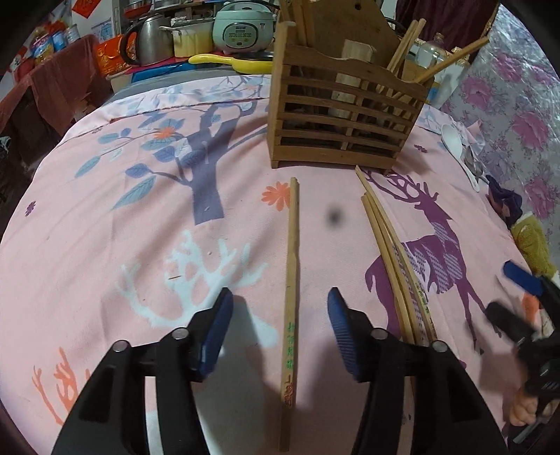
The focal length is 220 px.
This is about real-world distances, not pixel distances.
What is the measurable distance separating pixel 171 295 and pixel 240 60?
0.524m

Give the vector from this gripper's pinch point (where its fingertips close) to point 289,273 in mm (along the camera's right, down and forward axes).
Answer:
(6, -12, 9)

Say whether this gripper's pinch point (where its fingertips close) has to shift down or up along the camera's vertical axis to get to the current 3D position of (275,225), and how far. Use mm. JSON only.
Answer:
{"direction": "up", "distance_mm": 44}

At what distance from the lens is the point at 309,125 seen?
0.566ft

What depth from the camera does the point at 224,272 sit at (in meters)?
0.132

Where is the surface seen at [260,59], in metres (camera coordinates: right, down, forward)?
(-0.047, -0.418, 0.375)

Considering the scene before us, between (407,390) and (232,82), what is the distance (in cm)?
48.1

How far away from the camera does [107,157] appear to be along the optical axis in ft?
0.590

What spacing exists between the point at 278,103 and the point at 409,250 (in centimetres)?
16.6

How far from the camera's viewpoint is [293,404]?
0.095 metres

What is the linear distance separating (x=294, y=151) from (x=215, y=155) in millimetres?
76

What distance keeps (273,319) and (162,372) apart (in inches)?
3.06

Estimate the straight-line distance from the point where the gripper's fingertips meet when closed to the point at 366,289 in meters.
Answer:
0.061

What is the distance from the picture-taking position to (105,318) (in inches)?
3.87

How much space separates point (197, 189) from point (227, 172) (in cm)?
3.2

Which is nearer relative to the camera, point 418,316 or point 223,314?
point 223,314

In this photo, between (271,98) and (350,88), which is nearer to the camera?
(350,88)

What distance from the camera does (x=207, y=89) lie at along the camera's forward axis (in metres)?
0.296

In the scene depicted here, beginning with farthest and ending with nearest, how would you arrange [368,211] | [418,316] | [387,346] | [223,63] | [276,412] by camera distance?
[223,63] > [368,211] > [418,316] > [276,412] > [387,346]

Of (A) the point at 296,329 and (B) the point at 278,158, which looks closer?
(A) the point at 296,329

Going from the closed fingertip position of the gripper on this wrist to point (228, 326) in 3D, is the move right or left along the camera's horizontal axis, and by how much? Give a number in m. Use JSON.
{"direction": "left", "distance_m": 0.028}

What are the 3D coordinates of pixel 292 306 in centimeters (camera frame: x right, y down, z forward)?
(0.7, 4.2, 12.7)

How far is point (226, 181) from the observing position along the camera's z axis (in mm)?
176

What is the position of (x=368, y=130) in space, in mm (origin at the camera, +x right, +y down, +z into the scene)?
(83, -103, 175)

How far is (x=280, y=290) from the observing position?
132 millimetres

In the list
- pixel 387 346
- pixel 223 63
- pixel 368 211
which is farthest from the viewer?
pixel 223 63

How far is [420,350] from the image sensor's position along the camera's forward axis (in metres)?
0.067
